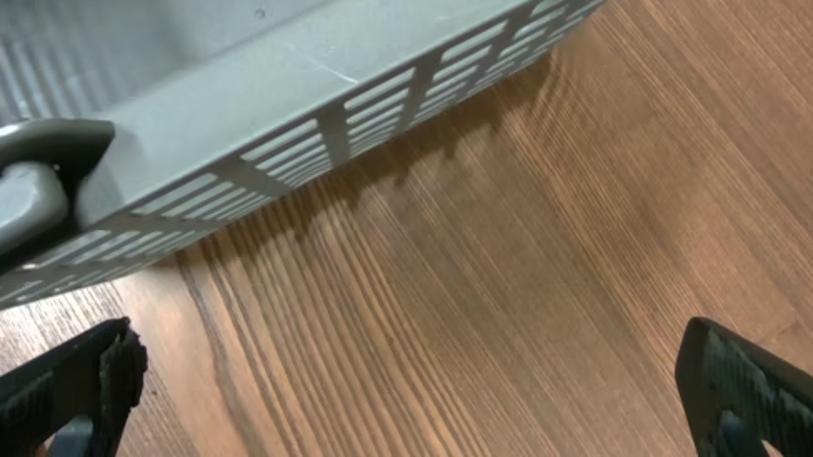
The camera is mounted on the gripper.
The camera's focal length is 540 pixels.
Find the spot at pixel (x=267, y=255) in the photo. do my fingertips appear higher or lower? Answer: In the photo, the fingertips appear lower than the spot at pixel (x=267, y=255).
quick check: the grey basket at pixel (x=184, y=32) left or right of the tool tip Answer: Going by the photo, left.
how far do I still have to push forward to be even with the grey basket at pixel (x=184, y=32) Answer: Approx. 279 millimeters.
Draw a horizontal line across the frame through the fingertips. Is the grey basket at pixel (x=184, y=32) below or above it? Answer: The grey basket at pixel (x=184, y=32) appears above the fingertips in the frame.
